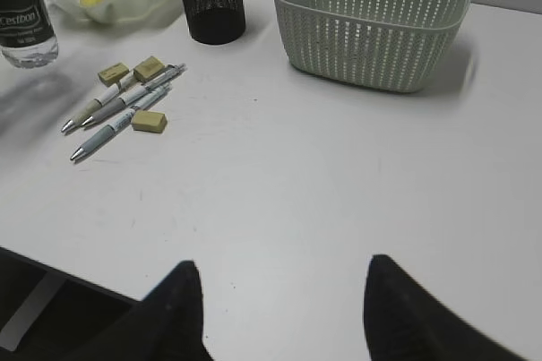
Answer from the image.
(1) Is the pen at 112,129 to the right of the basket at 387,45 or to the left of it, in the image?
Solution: left
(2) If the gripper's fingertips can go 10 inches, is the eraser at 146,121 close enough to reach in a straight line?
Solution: no
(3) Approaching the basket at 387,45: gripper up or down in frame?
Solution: up
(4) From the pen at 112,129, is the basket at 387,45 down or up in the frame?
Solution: up
